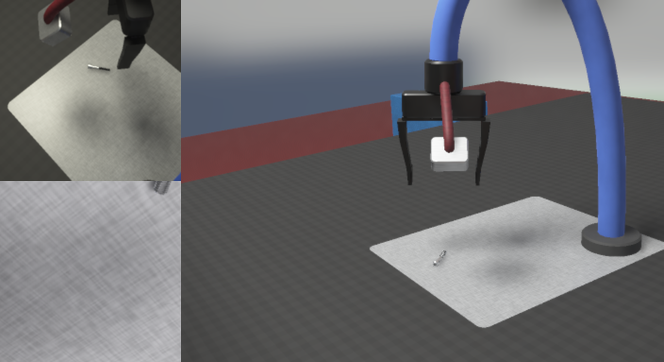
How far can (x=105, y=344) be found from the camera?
0.249 m

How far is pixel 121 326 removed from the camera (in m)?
0.240

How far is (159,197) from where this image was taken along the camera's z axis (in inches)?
7.70

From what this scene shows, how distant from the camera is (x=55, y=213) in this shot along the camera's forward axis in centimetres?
20.3

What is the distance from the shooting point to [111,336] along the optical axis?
0.803 ft
